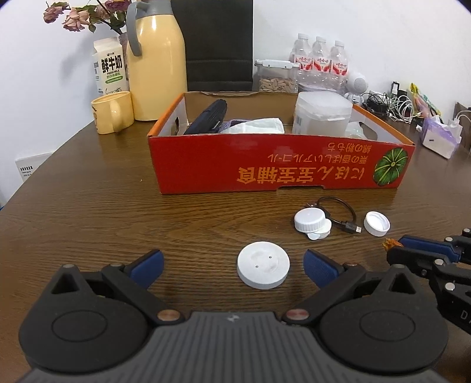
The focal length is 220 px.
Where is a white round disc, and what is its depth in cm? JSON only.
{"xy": [263, 268], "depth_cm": 15.7}
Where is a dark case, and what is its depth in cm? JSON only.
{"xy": [207, 118], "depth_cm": 25.6}
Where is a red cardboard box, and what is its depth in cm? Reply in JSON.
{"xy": [280, 174], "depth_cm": 22.8}
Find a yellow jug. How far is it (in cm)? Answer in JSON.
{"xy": [156, 59], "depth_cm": 37.3}
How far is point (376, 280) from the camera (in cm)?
7.7
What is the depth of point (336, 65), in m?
0.545
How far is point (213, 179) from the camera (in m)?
0.227
